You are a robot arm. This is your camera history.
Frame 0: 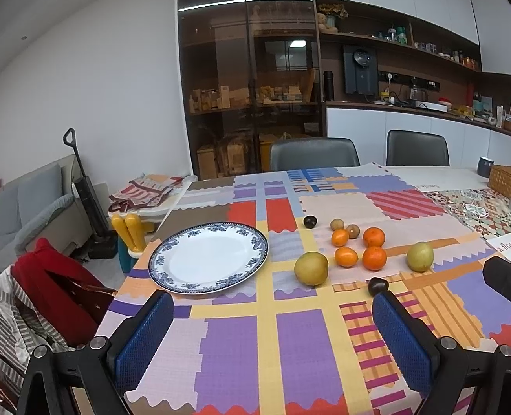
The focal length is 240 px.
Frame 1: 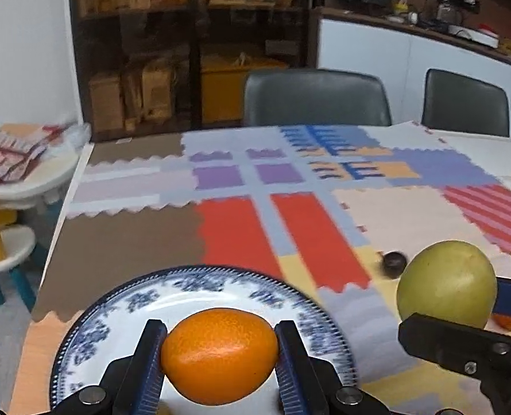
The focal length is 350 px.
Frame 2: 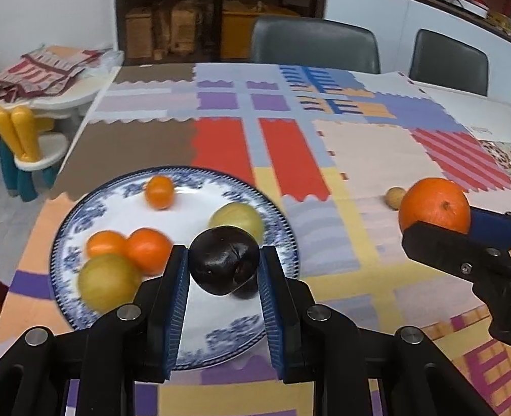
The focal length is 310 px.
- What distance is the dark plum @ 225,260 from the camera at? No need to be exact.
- ~0.11 m
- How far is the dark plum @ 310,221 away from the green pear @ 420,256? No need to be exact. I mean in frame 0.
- ~0.23 m
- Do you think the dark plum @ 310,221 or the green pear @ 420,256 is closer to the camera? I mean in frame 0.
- the green pear
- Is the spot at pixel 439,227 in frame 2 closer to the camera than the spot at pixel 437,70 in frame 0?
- yes
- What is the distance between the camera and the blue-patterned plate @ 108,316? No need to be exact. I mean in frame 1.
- ~0.26 m
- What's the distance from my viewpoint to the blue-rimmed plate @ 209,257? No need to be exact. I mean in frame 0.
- ~0.42 m
